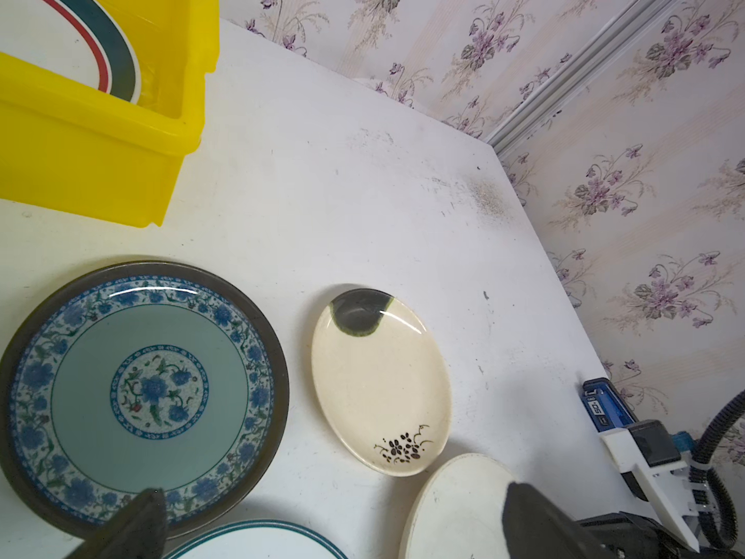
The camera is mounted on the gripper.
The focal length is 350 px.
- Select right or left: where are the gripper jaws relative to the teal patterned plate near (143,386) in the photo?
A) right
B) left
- A
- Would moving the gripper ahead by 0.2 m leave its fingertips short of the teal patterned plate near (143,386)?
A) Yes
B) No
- B
